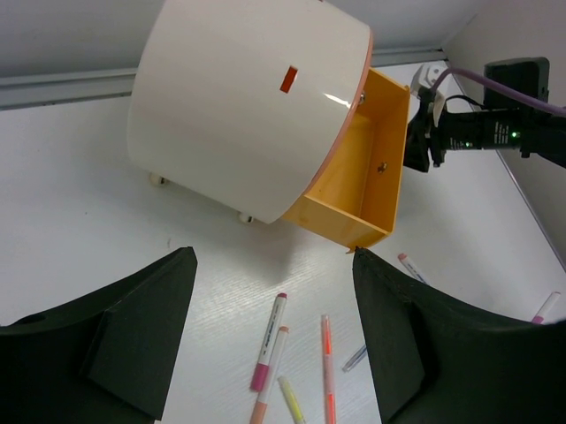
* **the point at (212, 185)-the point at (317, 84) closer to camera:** point at (317, 84)
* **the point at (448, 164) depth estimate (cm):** 70.8
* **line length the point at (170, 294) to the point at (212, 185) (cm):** 23.2
